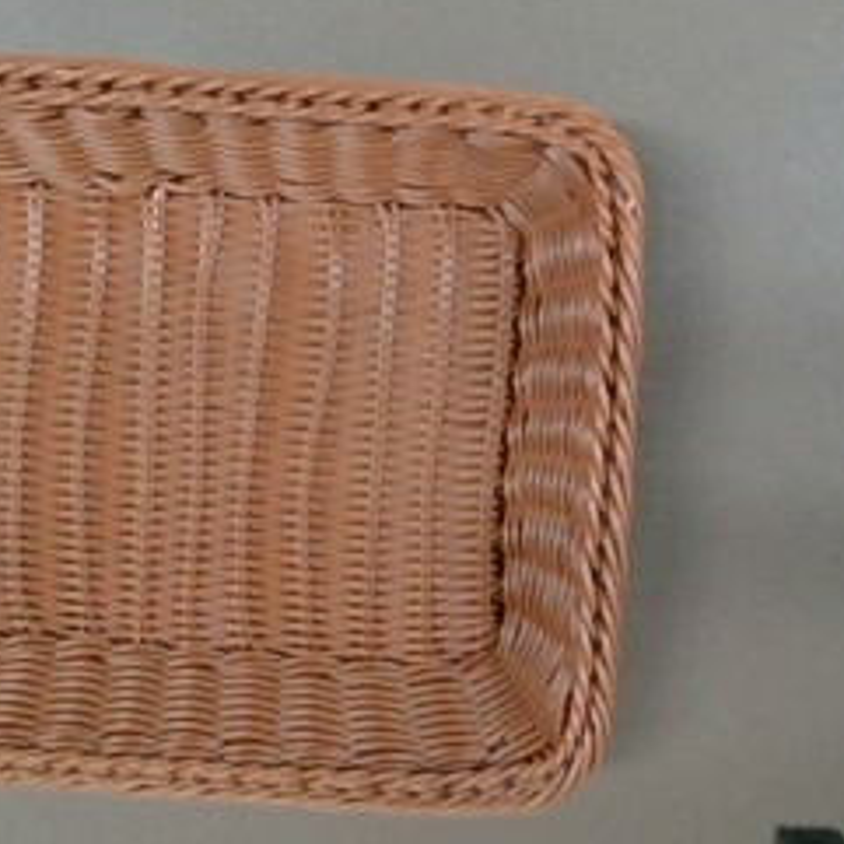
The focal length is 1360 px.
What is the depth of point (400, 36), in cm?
50.4
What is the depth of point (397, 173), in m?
0.485
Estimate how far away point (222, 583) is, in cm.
52.0
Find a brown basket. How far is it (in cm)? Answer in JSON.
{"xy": [117, 425], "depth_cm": 51.2}
